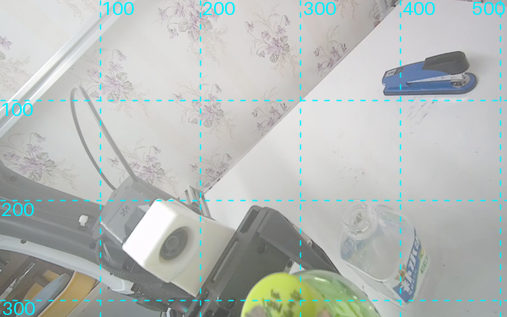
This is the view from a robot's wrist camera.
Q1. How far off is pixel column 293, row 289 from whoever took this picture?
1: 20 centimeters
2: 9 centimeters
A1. 2

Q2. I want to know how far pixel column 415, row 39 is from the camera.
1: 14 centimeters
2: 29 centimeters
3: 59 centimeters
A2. 3

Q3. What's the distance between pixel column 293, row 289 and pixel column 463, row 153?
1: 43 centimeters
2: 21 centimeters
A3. 1

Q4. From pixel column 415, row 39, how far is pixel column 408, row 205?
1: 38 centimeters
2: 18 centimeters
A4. 1

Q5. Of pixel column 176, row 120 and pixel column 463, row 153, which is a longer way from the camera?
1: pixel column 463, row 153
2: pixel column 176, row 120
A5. 2

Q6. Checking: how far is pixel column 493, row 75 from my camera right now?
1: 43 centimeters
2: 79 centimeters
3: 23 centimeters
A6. 1

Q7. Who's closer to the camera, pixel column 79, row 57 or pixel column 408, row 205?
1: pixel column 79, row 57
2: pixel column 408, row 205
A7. 2

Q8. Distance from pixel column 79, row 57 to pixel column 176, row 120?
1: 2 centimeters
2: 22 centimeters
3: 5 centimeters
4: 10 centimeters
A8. 2

